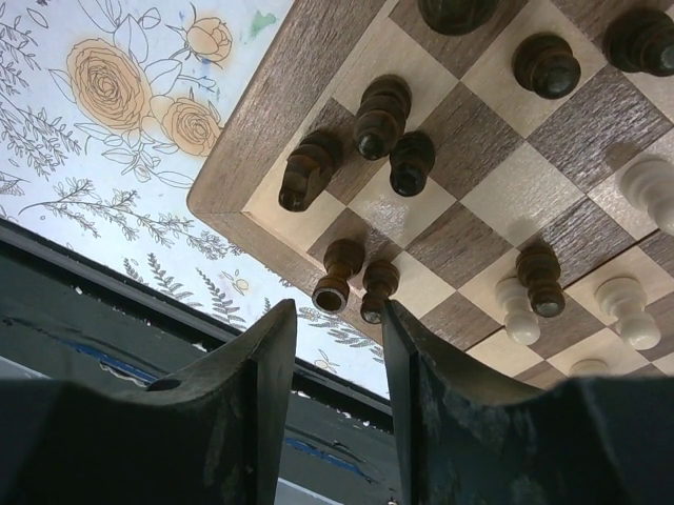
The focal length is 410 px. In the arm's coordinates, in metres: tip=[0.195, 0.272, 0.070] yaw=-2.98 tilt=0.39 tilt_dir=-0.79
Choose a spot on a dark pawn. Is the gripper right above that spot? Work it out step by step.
Dark pawn: at (546, 68)
Spot straight below the gripper: (340, 300)
Gap right in the picture ≈ 0.054 m
Gap up in the picture ≈ 0.080 m
Picture right, in the arm's axes = (cos(yaw), sin(yaw)) = (cos(-2.98), sin(-2.98)) = (-0.987, -0.161)
Picture up, in the arm's axes = (-sin(yaw), cos(yaw)) = (0.161, -0.987)
Move = gap right × picture right + gap up × picture up = 0.054 × (-0.987, -0.161) + 0.080 × (0.161, -0.987) = (-0.040, -0.088) m
Target = tip + move = (0.195, 0.272) + (-0.040, -0.088) = (0.155, 0.184) m
Distance to move = √((-0.040)² + (-0.088)²) = 0.097 m
Lined up (within 0.02 m)? 0.097 ≥ 0.02, so no
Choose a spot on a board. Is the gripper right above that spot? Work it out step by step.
Board: at (530, 167)
Spot straight below the gripper: (340, 300)
Gap right in the picture ≈ 0.061 m
Gap up in the picture ≈ 0.046 m
Picture right, in the arm's axes = (cos(yaw), sin(yaw)) = (cos(-2.98), sin(-2.98)) = (-0.987, -0.161)
Picture up, in the arm's axes = (-sin(yaw), cos(yaw)) = (0.161, -0.987)
Move = gap right × picture right + gap up × picture up = 0.061 × (-0.987, -0.161) + 0.046 × (0.161, -0.987) = (-0.053, -0.055) m
Target = tip + move = (0.195, 0.272) + (-0.053, -0.055) = (0.142, 0.217) m
Distance to move = √((-0.053)² + (-0.055)²) = 0.076 m
Lined up (within 0.02 m)? 0.076 ≥ 0.02, so no
